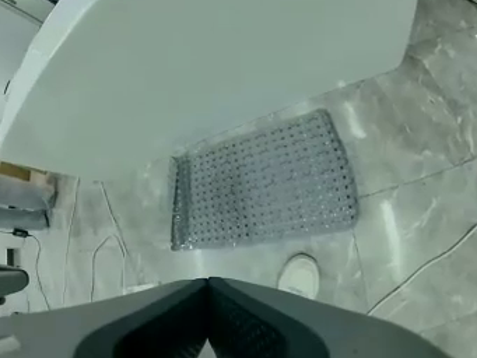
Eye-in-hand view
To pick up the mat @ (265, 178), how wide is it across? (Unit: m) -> roughly 0.354 m
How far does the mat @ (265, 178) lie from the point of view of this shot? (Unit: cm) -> 64.4 cm from the camera.
